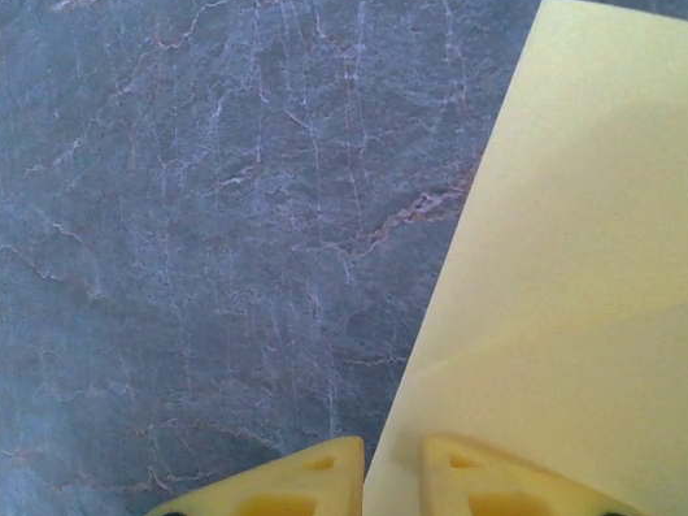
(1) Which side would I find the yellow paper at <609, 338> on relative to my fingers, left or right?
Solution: Right
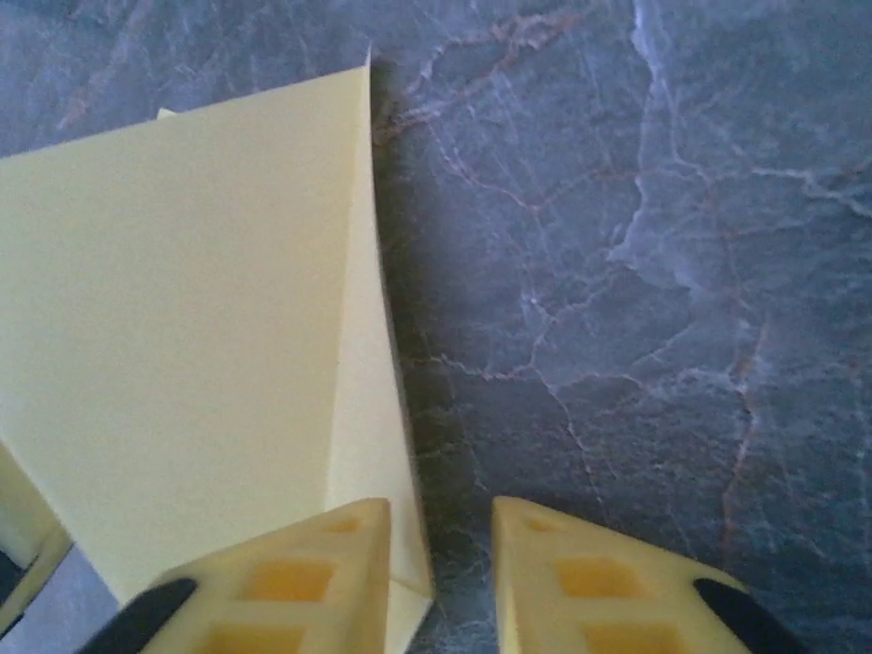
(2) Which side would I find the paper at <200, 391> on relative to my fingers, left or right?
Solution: Left
